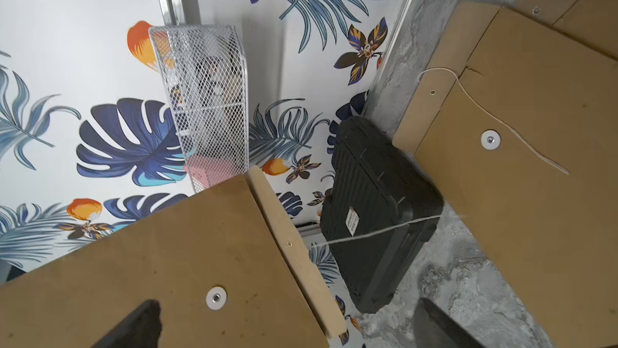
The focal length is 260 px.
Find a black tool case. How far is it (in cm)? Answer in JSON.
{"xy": [382, 195], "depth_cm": 46.8}
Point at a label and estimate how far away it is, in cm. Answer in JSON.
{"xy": [352, 217], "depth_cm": 60.0}
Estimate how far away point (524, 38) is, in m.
0.29
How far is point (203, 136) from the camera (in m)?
0.48
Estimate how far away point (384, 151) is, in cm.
50.7
